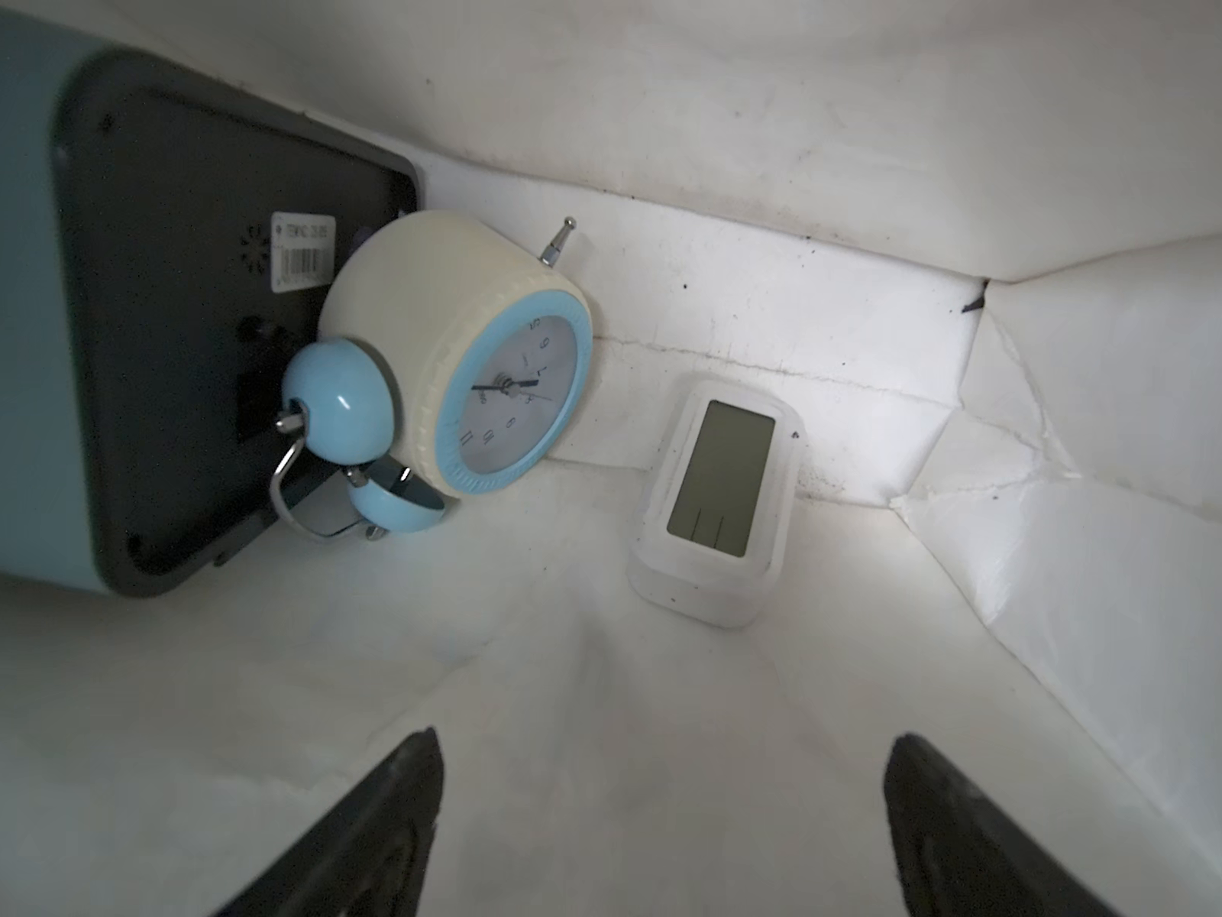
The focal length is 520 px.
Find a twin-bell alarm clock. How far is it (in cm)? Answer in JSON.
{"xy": [434, 387], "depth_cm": 14.6}
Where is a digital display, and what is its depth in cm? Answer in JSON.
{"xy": [714, 507], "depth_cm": 18.6}
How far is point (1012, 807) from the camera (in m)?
0.14
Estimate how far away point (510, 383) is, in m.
0.18
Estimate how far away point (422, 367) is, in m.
0.14
